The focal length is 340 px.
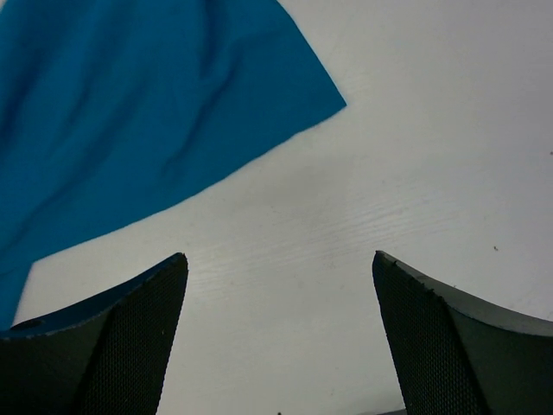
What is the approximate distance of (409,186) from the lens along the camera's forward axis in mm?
296

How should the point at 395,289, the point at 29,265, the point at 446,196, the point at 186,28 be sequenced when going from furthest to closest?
the point at 29,265 → the point at 446,196 → the point at 186,28 → the point at 395,289

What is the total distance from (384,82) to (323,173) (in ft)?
0.29

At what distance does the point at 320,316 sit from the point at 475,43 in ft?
0.88

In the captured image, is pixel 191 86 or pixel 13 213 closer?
pixel 191 86

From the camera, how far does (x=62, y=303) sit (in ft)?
1.12

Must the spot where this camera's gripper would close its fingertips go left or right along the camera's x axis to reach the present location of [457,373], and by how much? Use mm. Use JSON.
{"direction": "right", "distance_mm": 43}

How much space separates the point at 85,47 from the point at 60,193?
5.07 inches

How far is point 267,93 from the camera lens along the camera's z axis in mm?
284

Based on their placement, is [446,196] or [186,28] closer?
[186,28]

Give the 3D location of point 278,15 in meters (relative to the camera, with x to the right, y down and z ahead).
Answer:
(-0.004, -0.159, 0.271)

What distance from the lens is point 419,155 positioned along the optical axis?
0.29m

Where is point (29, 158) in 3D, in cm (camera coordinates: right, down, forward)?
(-22.8, -4.9, 30.2)

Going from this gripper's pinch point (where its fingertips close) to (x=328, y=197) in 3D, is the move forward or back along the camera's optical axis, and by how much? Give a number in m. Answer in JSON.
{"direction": "forward", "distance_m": 0.154}

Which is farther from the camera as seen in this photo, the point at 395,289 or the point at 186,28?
the point at 186,28

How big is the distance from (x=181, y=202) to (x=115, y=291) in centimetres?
21.9

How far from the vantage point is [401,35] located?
0.890ft

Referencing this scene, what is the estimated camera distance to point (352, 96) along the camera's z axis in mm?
284

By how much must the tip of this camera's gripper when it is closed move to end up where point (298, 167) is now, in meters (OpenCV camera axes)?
(0.015, -0.058, 0.150)

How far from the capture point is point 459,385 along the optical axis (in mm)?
80

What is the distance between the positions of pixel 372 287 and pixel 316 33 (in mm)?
227

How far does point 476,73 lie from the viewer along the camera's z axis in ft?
0.90

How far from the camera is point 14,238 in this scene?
1.049ft

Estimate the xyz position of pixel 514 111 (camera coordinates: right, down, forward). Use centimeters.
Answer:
(19.1, -8.4, 27.8)

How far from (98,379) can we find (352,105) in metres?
0.26

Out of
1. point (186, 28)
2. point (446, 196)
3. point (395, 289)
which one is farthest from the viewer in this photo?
point (446, 196)

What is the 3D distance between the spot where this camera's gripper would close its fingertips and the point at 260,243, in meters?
0.17
